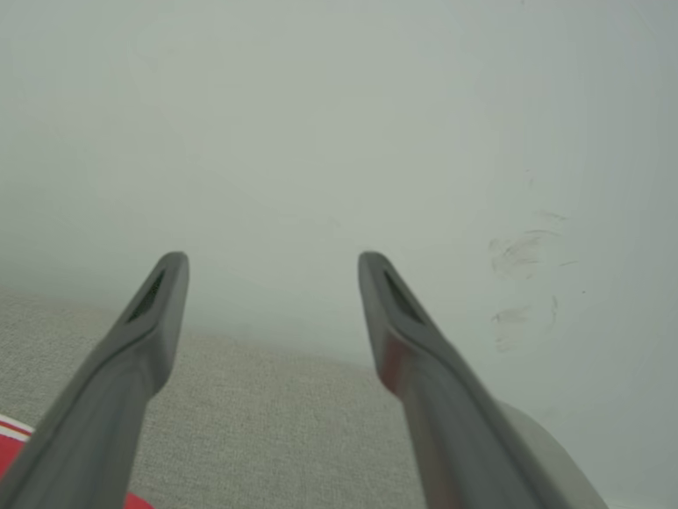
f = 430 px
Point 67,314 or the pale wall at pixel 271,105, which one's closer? point 67,314
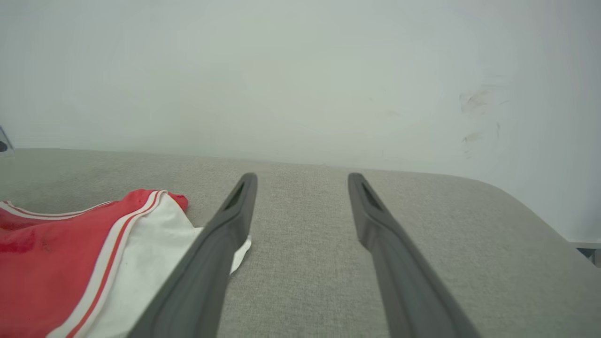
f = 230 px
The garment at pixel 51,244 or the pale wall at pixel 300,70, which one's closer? the garment
